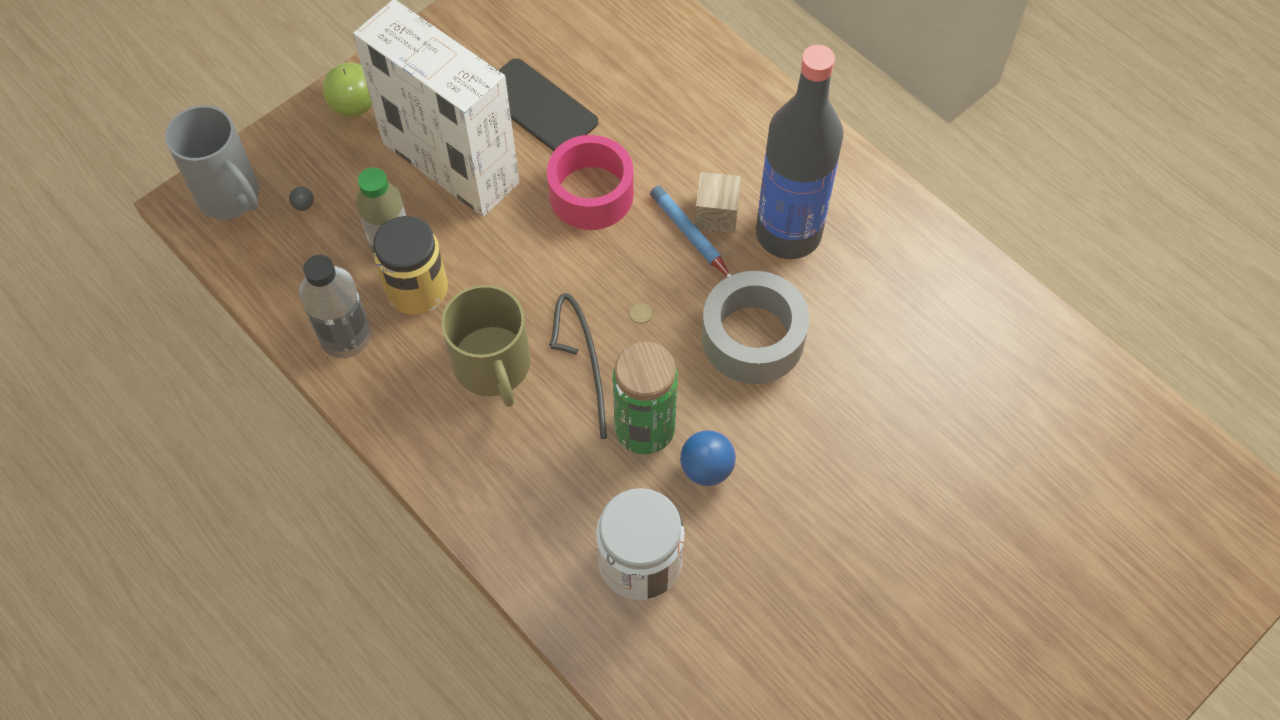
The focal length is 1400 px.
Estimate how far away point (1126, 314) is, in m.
2.462
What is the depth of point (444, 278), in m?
1.524
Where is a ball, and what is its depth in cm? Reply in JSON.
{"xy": [301, 198], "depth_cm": 158.0}
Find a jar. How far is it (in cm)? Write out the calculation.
Location: (410, 265)
Edge pixels: (397, 217), (421, 313)
Apparent size = sqrt((421 - 397)**2 + (313 - 217)**2) = 99 px
Actual size ~ 11.1 cm
Distance from the camera = focal length * actual size / apparent size = 1400 * 11.1 / 99 = 157.0 cm
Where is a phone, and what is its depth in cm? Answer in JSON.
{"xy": [544, 106], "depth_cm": 166.0}
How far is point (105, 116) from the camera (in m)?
2.666
